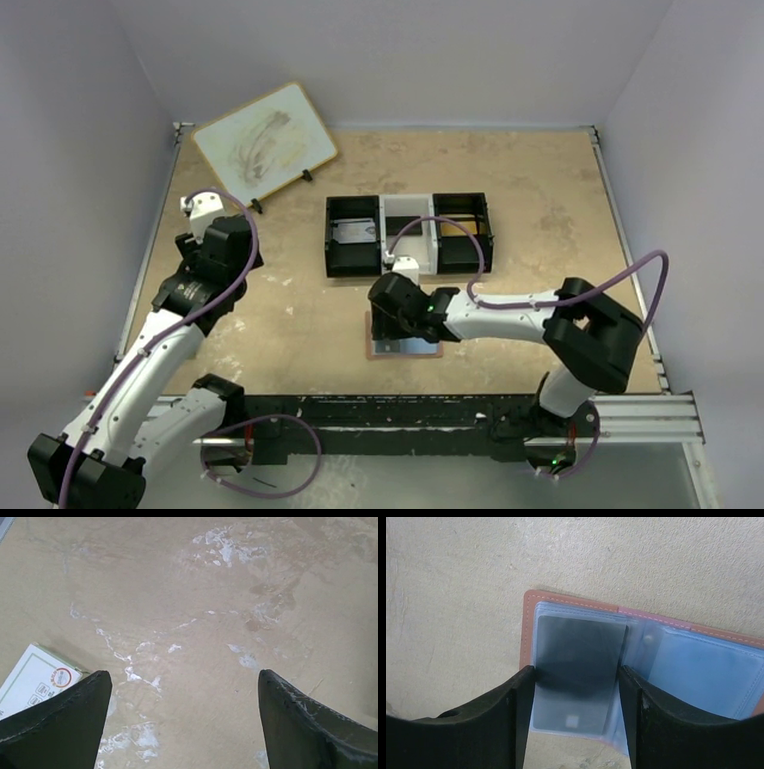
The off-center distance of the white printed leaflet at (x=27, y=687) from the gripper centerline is 0.144 m left.
